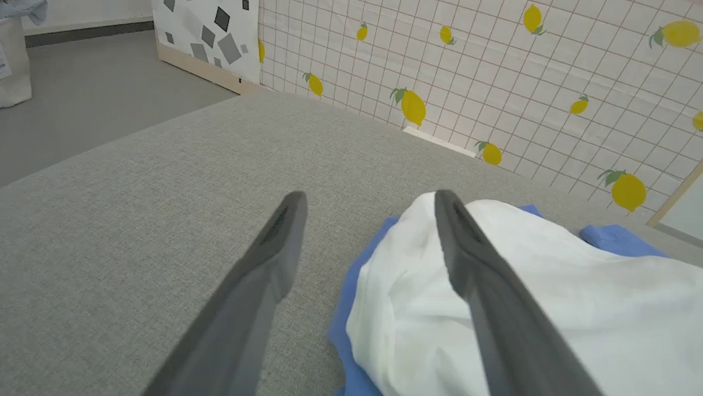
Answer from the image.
### Please compute the straight-line distance between the wall seen at column 531, row 50 and the floor seen at column 101, row 90. (Unit: inches)
roughly 54.9 in

### Please compute the straight-line distance between point column 227, row 8 and point column 647, row 137. (Unit: inches)
roughly 50.8 in

### Please compute the straight-line distance between point column 332, row 70 and point column 152, row 53. (Unit: inches)
roughly 39.3 in

### Please compute the straight-line distance between point column 347, row 17 and point column 270, row 387. (Unit: inches)
roughly 38.1 in

### What's farther from the viewpoint: point column 647, row 137 or the floor seen at column 101, row 90?
the floor seen at column 101, row 90

### distance camera the wall seen at column 531, row 50
(Unit: inches)
roughly 29.4 in

